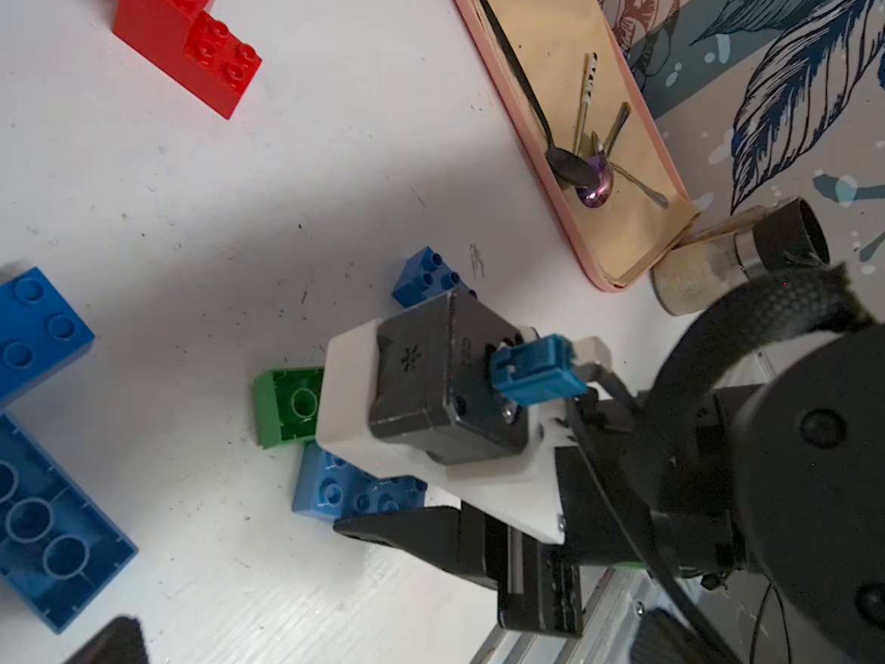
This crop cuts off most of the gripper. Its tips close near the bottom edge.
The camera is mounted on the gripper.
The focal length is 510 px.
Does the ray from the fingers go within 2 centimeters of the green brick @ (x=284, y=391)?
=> No
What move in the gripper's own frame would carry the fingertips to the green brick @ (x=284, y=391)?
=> Left by 4.6 centimeters, then down by 3.7 centimeters, then forward by 14.0 centimeters
